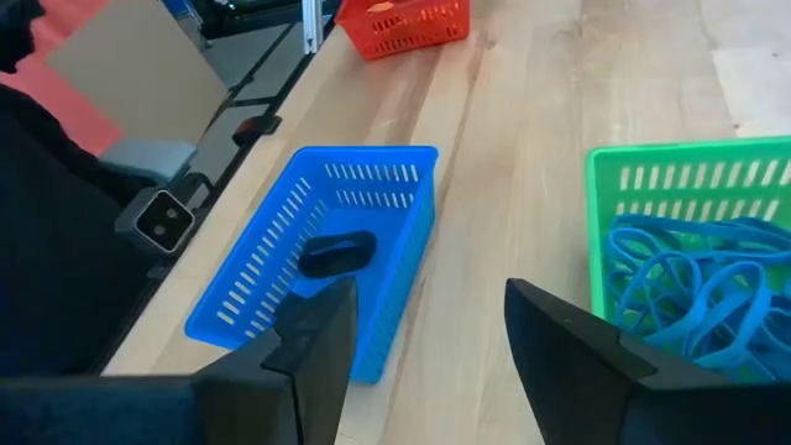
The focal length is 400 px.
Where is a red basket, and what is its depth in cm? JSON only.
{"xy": [415, 24], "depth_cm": 42.5}
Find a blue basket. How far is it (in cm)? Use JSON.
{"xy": [347, 189], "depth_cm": 30.8}
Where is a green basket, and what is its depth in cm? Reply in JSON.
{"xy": [701, 181], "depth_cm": 20.8}
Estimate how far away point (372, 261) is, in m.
0.283
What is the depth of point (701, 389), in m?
0.048
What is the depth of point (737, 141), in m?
0.192
